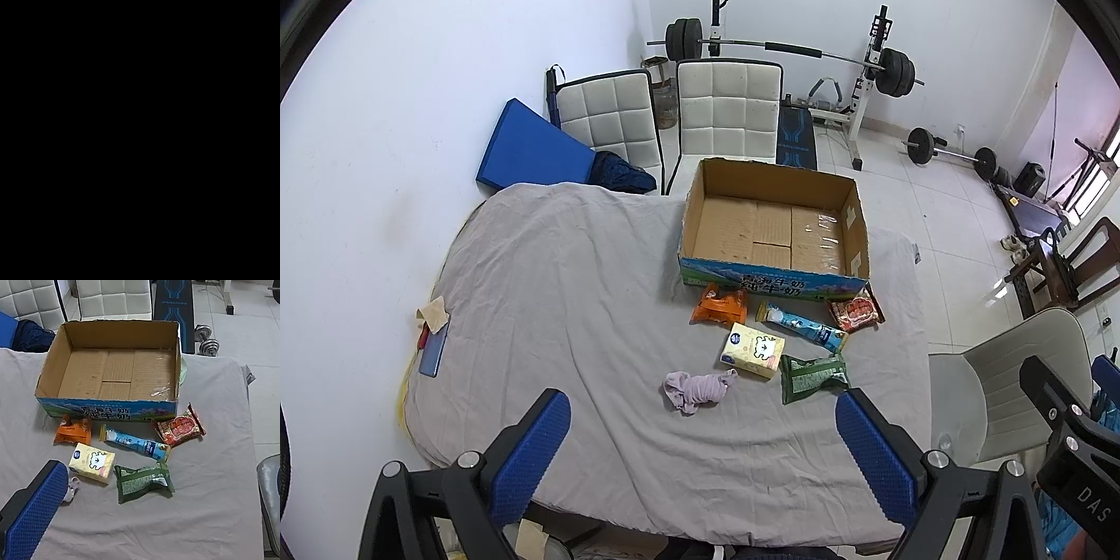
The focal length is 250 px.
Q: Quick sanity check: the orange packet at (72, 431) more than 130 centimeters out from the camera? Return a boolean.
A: False
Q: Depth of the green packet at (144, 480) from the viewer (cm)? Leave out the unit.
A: 50
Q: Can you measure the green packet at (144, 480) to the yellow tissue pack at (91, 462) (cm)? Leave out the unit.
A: 12
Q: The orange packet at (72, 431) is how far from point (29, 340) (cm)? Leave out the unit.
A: 78
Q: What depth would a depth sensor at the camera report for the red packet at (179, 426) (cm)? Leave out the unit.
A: 57
